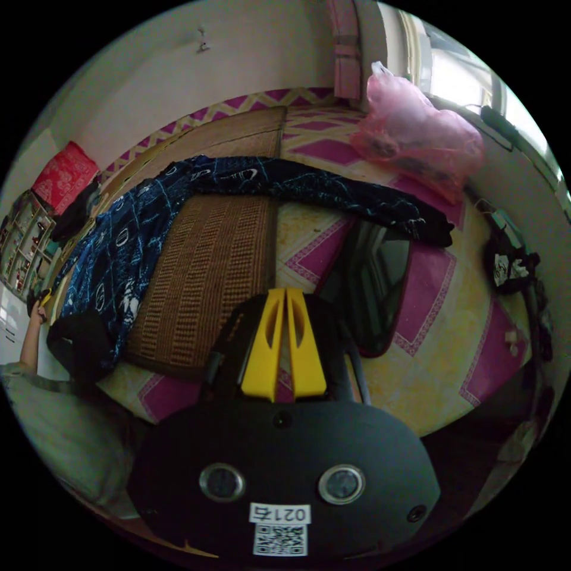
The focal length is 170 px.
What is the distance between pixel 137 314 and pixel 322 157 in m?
0.649

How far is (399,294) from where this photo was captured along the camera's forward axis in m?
0.207

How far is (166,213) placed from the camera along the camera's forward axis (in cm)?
36.4

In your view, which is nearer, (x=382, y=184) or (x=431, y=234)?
(x=431, y=234)

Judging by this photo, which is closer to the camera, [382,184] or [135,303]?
[135,303]

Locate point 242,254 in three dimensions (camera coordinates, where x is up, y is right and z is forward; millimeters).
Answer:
(59, -73, 273)

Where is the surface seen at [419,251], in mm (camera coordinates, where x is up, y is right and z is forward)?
(71, 246, 249)

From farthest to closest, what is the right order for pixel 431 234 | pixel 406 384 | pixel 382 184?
pixel 382 184 > pixel 431 234 > pixel 406 384

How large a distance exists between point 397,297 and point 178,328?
1.090 feet

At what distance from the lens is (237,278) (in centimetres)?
25.5

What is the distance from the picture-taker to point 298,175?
13.49 inches

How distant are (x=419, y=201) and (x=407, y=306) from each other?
0.262 meters

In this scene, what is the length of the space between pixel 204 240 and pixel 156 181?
1.786 ft

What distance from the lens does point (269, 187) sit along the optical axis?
0.329 m

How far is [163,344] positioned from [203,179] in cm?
45.1

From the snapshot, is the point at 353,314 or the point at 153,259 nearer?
the point at 353,314

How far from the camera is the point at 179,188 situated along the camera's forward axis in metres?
0.419

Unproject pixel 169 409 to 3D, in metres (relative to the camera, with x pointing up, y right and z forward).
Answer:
(-0.181, -0.177, 0.180)

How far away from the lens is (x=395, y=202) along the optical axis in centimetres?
26.2

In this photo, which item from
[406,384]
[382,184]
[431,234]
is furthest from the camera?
[382,184]

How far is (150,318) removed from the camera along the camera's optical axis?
246 millimetres

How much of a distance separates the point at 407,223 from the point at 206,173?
1.870 feet

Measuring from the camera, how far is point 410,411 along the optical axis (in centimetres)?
15.2
